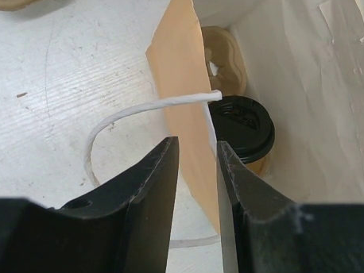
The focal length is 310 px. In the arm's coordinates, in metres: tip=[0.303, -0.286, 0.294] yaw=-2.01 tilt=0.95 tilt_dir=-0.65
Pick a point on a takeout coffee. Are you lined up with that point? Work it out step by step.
Takeout coffee: at (245, 128)
Going straight down, the gripper lands at: (146, 128)
Gap right in the image ≈ 0.097 m
Gap up in the image ≈ 0.003 m
Image right, in the arm's axes = (cos(yaw), sin(yaw)) = (cos(-2.01), sin(-2.01)) = (-0.425, -0.905)
Image up, in the arm's axes = (-sin(yaw), cos(yaw)) = (0.905, -0.425)
Move = gap right * image right + gap up * image up = 0.097 * (-0.425, -0.905) + 0.003 * (0.905, -0.425) = (-0.039, -0.089) m
Target = tip + move = (0.303, -0.286) + (-0.039, -0.089) = (0.264, -0.375) m
Distance to move = sqrt((-0.039)^2 + (-0.089)^2) = 0.097 m
Lined up (within 0.02 m)? 0.097 >= 0.02, so no
